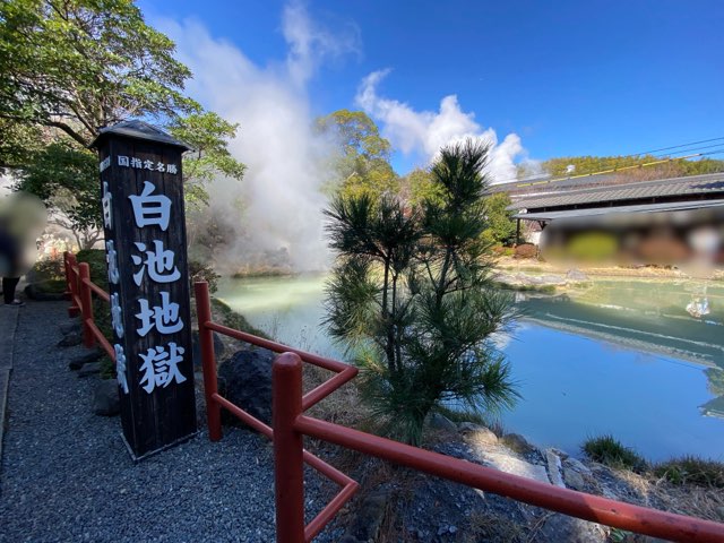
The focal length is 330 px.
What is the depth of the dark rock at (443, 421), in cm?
252.0
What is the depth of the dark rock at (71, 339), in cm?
350.8
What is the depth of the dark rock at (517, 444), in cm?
254.1
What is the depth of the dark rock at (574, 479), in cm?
211.3
